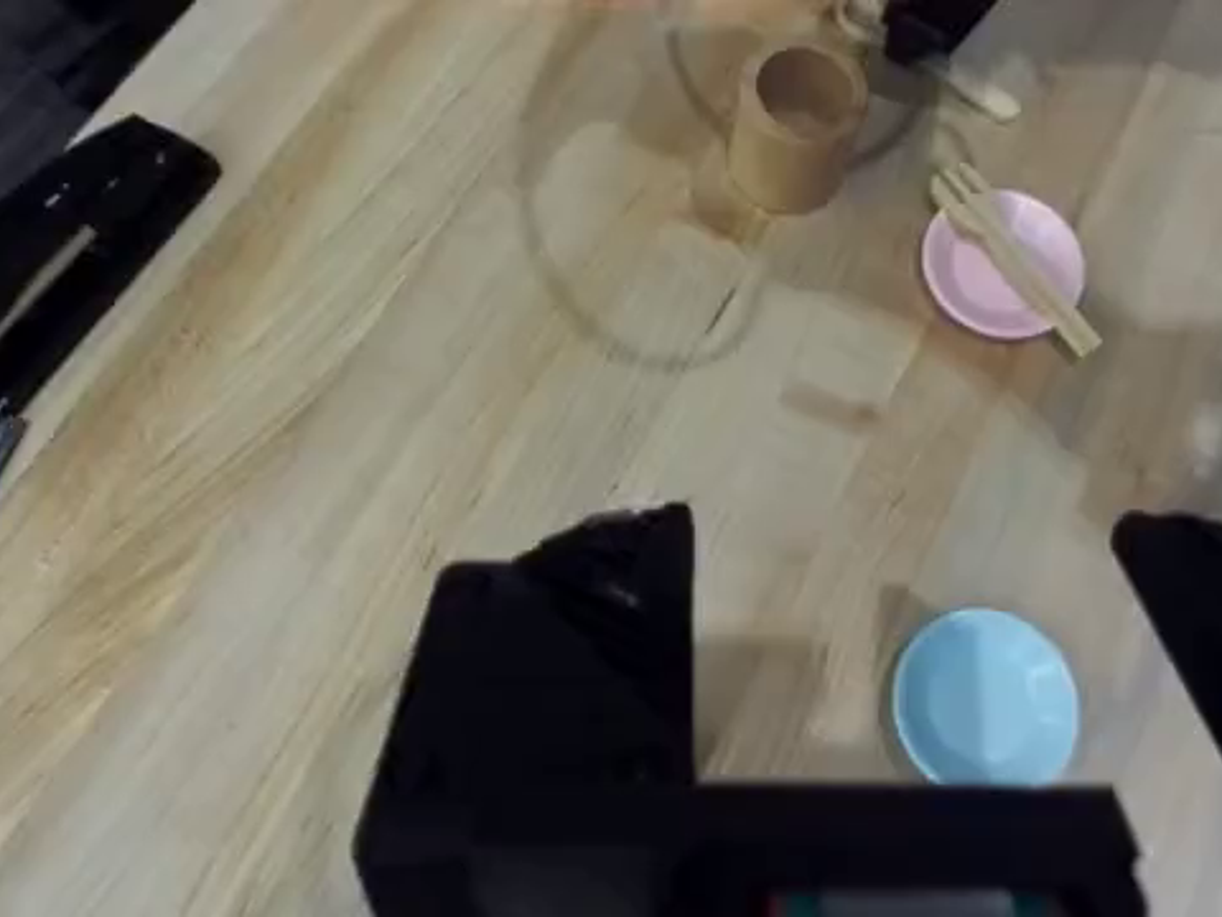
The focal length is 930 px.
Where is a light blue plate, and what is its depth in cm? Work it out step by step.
Pixel: (986, 696)
Edge pixels: (894, 696), (1078, 696)
Apparent span = 1078 - 894 = 184 px
Physical span ≈ 7.8 cm
Depth = focal length · physical span / apparent span = 930 · 7.8 / 184 = 39.4 cm
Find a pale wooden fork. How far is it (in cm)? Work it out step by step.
Pixel: (963, 192)
Edge pixels: (945, 171), (1088, 350)
Apparent span = √((1088 - 945)² + (350 - 171)²) = 229 px
Physical span ≈ 11.2 cm
Depth = focal length · physical span / apparent span = 930 · 11.2 / 229 = 45.5 cm
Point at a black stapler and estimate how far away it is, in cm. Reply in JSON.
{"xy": [1, 301], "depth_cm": 38.3}
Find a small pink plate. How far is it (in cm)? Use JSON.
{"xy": [973, 294], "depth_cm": 44.8}
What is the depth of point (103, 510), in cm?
40.0
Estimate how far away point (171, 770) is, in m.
0.37
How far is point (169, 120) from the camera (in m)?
0.46
